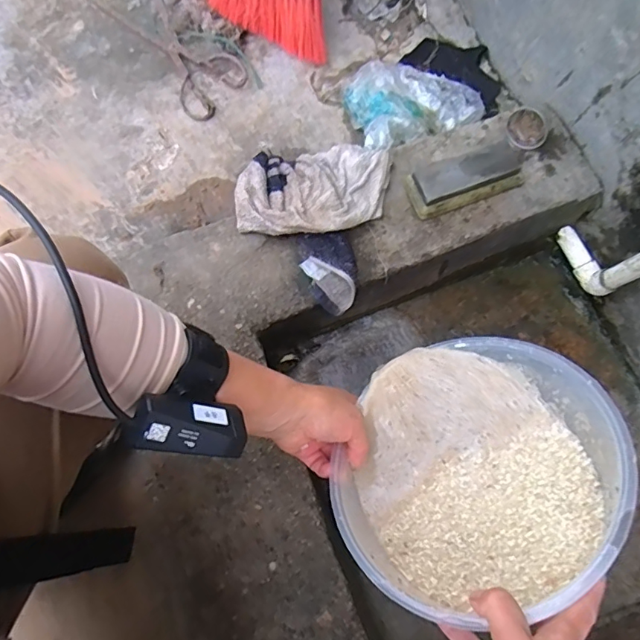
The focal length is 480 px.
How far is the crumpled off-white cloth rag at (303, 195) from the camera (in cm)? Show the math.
Opposite edges: (234, 198), (388, 183)
Actual size ~ 18.5 cm
Apparent size = sqrt((388 - 234)**2 + (198 - 183)**2) = 155 px
Depth = focal length * actual size / apparent size = 480 * 18.5 / 155 = 57.3 cm
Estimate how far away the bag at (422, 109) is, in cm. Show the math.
Opposite edges: (355, 129), (478, 92)
Actual size ~ 18.1 cm
Apparent size = sqrt((478 - 355)**2 + (129 - 92)**2) = 128 px
Depth = focal length * actual size / apparent size = 480 * 18.1 / 128 = 67.9 cm
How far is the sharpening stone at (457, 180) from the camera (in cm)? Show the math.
Opposite edges: (408, 197), (521, 158)
Actual size ~ 14.3 cm
Apparent size = sqrt((521 - 408)**2 + (197 - 158)**2) = 120 px
Depth = focal length * actual size / apparent size = 480 * 14.3 / 120 = 57.2 cm
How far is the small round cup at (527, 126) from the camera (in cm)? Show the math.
Opposite edges: (527, 107), (527, 151)
Actual size ~ 5.4 cm
Apparent size = 151 - 107 = 44 px
Depth = focal length * actual size / apparent size = 480 * 5.4 / 44 = 58.9 cm
